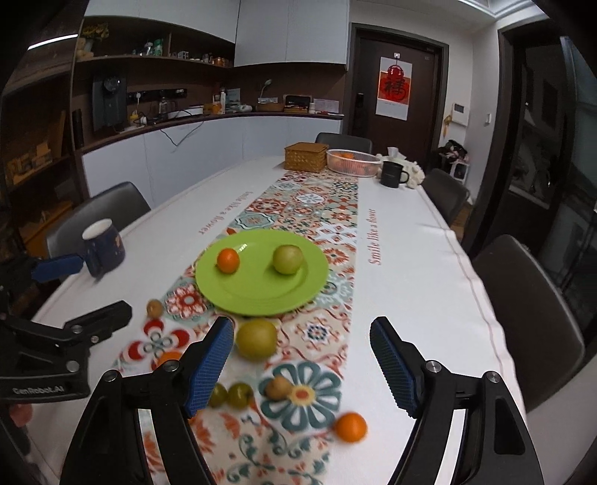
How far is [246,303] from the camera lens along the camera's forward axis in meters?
0.310

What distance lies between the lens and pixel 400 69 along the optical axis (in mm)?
1585

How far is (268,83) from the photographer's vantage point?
176.9 cm

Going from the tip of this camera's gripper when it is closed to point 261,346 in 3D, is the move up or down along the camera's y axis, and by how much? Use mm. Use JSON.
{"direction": "down", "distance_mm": 60}

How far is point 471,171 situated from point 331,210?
72.79 inches

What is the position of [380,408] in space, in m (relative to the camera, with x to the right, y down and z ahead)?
(0.089, 0.171, 0.208)

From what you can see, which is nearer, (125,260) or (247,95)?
(125,260)

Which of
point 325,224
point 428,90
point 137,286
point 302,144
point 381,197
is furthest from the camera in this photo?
point 428,90

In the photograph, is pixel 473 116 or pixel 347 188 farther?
pixel 473 116

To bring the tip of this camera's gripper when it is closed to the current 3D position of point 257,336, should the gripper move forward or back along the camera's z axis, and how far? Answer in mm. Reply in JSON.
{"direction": "forward", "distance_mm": 106}

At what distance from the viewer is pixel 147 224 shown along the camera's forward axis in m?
0.517

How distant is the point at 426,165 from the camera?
200.2 centimetres

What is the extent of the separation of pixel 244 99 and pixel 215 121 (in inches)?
31.94

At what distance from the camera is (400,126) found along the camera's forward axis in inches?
76.56

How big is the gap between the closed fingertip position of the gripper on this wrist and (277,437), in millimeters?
157

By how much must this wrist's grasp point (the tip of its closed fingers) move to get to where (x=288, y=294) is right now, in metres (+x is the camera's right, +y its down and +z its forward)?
(-0.020, 0.018, 0.202)

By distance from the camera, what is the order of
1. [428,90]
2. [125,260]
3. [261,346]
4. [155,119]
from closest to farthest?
[261,346], [125,260], [155,119], [428,90]

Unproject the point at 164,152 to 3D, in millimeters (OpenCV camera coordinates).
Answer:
(-800, -610, 1063)

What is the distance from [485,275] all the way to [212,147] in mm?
1774

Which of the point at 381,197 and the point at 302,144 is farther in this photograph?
the point at 302,144

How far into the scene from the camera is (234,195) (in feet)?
2.221

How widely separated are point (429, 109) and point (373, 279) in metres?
2.386

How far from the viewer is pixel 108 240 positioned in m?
0.330

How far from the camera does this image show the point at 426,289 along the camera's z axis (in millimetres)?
375

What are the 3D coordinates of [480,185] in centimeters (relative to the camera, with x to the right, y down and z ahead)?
(146.9, -59.0, 140.2)

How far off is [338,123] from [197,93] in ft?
4.459

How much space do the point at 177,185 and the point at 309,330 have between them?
1368 millimetres
